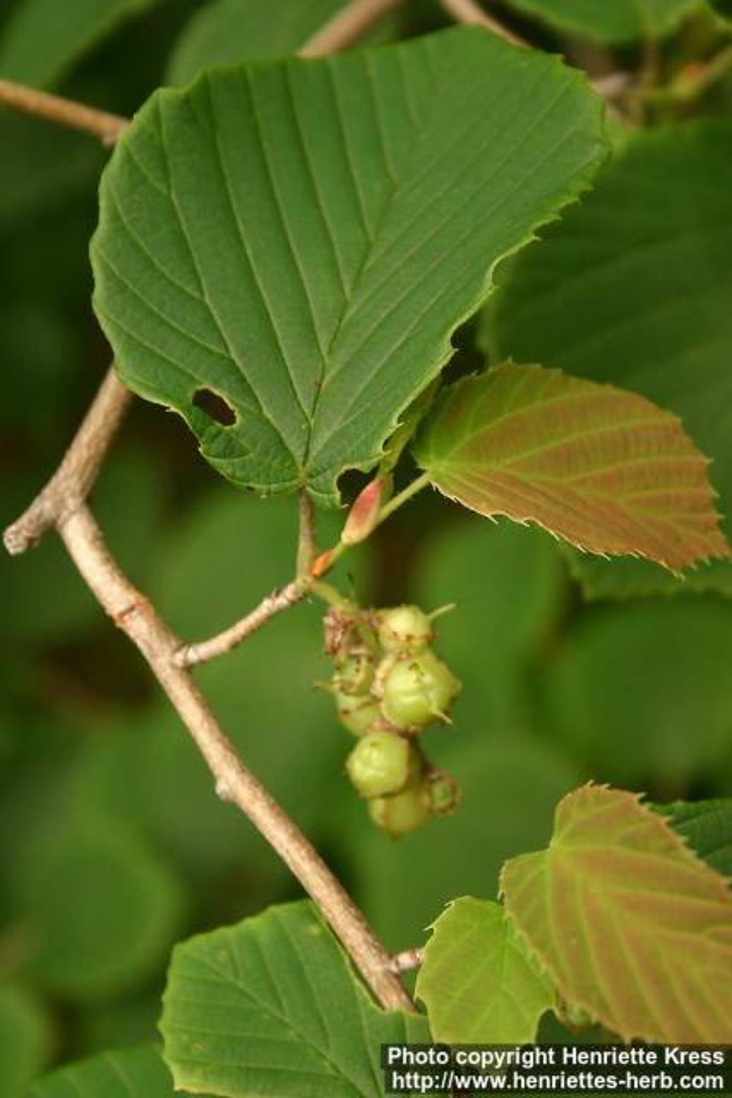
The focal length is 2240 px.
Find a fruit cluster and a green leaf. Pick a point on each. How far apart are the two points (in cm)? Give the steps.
Fruit cluster: pixel (391, 711), depth ≈ 23.9 cm
Green leaf: pixel (326, 237), depth ≈ 25.6 cm
Gap across the image ≈ 5.3 cm
Depth gap = 25.6 - 23.9 = 1.7 cm
Total distance = sqrt(gap across the image^2 + depth gap^2) = sqrt(5.3^2 + 1.7^2) = 5.6 cm
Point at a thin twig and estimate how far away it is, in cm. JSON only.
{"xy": [227, 755], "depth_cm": 24.1}
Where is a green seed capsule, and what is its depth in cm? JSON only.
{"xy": [417, 692], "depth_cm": 23.7}
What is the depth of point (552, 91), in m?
0.256
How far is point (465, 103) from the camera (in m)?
0.263
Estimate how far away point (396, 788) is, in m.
0.240
